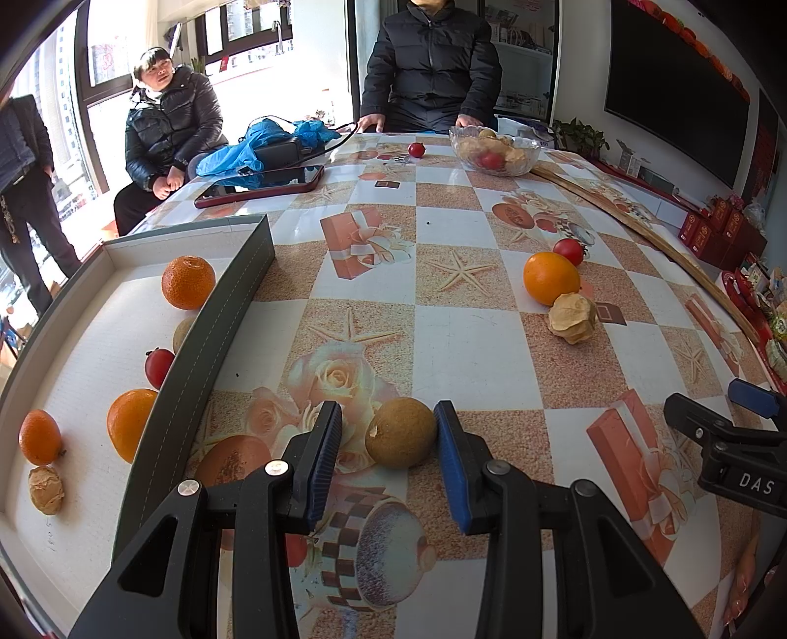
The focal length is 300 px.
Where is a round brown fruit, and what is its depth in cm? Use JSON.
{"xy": [401, 433], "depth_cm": 10.4}
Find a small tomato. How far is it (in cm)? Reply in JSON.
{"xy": [159, 366], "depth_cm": 12.0}
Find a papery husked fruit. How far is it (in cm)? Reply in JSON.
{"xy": [572, 318], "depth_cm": 13.6}
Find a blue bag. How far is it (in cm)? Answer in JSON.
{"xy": [238, 157], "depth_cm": 34.5}
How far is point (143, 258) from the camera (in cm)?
20.9
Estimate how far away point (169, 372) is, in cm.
10.0
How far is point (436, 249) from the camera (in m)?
0.210
